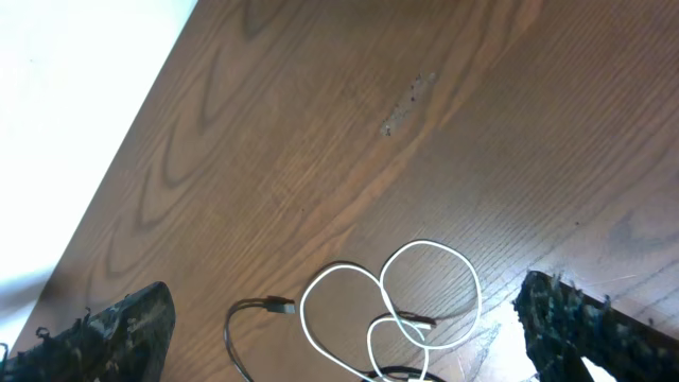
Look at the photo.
Prompt: Approach-axis distance from fingertips to the black plug @ (278,306), please. In cm, please. No need to be exact.
Response: 27

Prompt: Where is the black plug @ (278,306) left-right relative to the gripper fingers, and how far? In cm, please. No need to be exact. Count right as positive.
Response: -8

